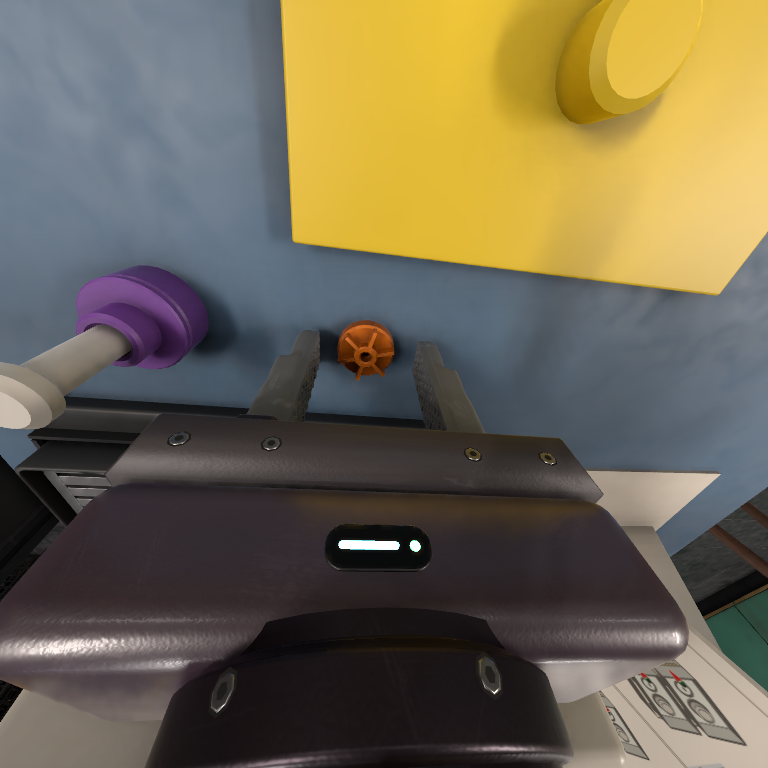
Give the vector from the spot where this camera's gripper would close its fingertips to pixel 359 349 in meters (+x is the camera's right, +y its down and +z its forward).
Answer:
(-0.004, 0.000, -0.009)

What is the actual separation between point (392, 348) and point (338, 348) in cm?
3.0

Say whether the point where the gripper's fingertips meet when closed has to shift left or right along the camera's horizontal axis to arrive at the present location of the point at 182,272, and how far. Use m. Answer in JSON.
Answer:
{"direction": "left", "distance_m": 0.090}

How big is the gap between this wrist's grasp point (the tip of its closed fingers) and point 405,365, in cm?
2.8

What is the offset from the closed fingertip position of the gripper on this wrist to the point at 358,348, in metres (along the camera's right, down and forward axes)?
(-0.005, -0.001, -0.010)

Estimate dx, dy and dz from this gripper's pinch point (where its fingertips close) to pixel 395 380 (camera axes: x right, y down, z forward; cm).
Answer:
(1.6, 1.6, 2.1)

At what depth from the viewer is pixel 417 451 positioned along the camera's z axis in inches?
2.88

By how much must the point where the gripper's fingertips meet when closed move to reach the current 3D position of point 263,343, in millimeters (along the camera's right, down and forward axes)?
(-60, -5, 3)

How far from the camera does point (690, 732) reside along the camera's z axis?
0.539 feet

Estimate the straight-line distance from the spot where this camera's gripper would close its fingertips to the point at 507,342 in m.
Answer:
0.083

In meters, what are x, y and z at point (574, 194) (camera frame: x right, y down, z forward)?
(0.079, -0.079, 0.120)

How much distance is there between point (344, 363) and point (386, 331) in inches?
1.18

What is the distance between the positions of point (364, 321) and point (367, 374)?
0.031 m

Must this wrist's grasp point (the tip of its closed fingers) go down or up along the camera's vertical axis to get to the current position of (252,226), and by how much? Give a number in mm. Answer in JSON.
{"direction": "up", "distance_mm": 54}

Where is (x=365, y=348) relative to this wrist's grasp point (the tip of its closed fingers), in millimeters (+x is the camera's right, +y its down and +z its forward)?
(-1, -1, -10)

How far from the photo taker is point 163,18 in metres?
0.097

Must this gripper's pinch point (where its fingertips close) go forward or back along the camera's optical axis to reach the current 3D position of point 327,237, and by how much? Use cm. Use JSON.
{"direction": "back", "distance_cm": 3.7}

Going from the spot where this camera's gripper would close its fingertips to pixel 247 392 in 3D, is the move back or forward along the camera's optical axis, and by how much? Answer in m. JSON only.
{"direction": "forward", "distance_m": 0.021}

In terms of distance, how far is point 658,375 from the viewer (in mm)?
190

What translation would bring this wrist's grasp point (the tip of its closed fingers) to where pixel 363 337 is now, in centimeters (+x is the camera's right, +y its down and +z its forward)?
(-0.2, -0.7, -0.7)
